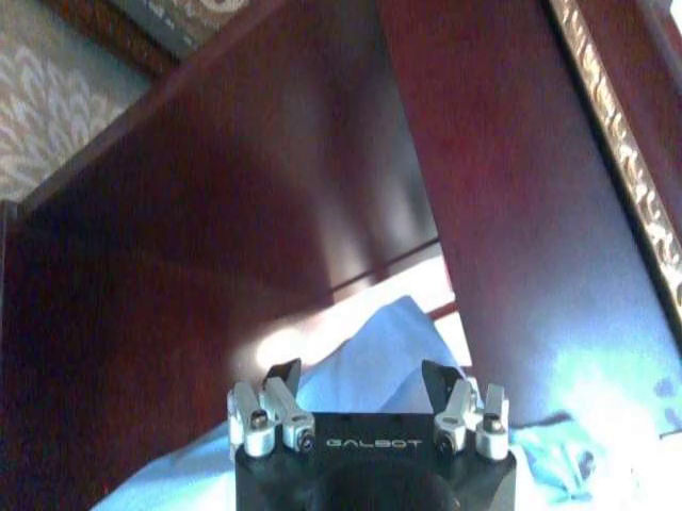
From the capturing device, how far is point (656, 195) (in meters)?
0.214

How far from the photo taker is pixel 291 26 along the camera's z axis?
342 millimetres

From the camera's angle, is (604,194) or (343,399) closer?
(604,194)

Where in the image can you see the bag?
(368, 357)

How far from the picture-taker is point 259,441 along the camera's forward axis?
12.7 centimetres

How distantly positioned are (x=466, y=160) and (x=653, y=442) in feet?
0.593

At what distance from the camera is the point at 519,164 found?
0.259 meters

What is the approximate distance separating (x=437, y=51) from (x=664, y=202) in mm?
176

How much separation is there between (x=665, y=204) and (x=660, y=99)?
52mm

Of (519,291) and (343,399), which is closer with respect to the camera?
(519,291)

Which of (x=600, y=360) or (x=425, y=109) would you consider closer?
(x=600, y=360)

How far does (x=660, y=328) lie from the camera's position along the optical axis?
21.9 centimetres

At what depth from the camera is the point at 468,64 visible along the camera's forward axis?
0.921ft

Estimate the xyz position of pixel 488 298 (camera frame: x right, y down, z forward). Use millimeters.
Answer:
(104, 22, 252)

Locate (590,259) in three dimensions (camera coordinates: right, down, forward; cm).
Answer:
(16.8, 0.0, 23.6)

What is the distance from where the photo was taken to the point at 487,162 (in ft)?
0.875

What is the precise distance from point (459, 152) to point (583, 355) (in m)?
0.137

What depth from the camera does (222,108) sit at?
424 millimetres
